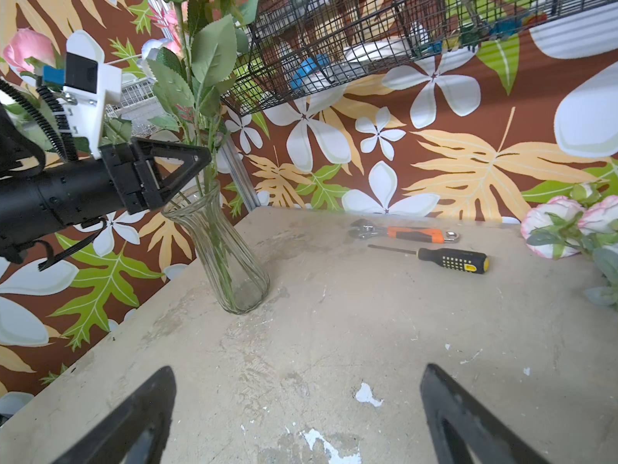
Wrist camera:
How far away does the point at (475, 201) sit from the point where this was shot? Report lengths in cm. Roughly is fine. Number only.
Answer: 48
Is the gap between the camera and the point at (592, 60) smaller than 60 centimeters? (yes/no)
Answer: yes
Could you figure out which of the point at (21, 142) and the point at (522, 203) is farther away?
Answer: point at (522, 203)
